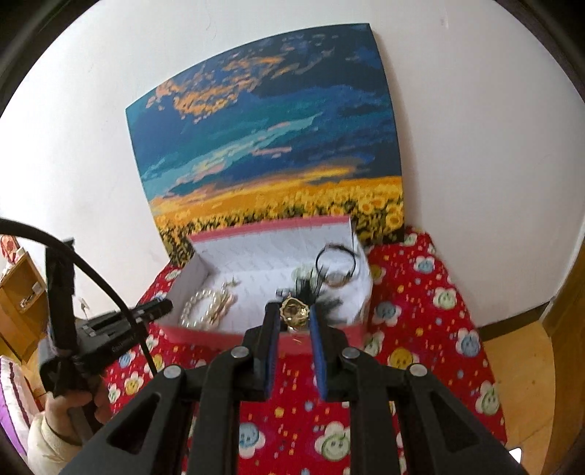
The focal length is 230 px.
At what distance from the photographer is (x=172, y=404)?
0.048 m

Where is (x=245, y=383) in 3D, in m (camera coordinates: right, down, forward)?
(-0.016, 0.044, 0.066)

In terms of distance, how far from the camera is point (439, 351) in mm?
190

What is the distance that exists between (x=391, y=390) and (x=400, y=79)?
0.424 meters

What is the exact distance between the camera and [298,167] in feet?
1.101

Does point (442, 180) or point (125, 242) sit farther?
point (125, 242)

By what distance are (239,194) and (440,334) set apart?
1.197 feet

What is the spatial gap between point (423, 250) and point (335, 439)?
0.308 meters

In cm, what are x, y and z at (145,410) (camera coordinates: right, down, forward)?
(-4.6, 4.9, 4.5)

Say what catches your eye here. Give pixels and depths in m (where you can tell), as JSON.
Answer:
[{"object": "watch", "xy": [338, 276], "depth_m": 0.320}, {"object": "gold earring", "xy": [294, 312]}]

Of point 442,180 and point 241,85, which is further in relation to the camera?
point 442,180

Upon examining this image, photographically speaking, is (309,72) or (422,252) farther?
(422,252)

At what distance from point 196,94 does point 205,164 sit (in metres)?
0.136

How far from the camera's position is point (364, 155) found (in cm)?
31.0

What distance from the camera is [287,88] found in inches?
10.84

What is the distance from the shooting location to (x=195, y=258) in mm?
383

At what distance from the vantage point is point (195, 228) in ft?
1.369

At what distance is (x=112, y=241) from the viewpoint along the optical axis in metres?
0.562
